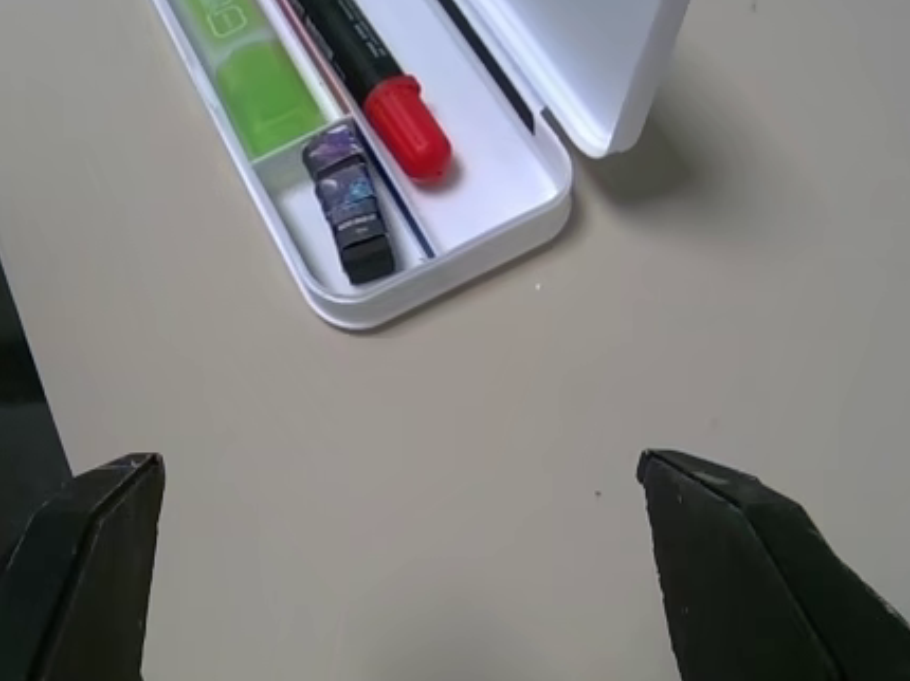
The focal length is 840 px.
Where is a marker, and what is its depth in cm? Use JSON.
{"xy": [337, 24], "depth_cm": 27.2}
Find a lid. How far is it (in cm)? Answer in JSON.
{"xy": [583, 3], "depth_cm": 21.5}
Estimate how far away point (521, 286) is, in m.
0.243
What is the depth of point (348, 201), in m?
0.250
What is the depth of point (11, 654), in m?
0.079
